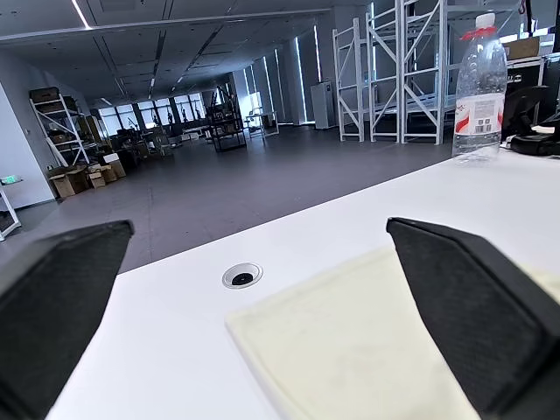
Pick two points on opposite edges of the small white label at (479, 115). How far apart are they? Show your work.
True size ≈ 8.9 cm
Opposite edges: (479, 95), (479, 134)
Apparent size = 134 - 95 = 39 px
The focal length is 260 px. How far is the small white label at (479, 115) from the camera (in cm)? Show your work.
Distance from the camera = focal length × true size / apparent size = 260 × 8.9 / 39 = 59.3 cm
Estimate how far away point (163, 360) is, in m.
0.294
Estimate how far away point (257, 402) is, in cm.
23.0
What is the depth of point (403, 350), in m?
0.250
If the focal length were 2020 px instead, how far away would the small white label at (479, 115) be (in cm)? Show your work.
Distance from the camera = focal length × true size / apparent size = 2020 × 8.9 / 39 = 461.0 cm
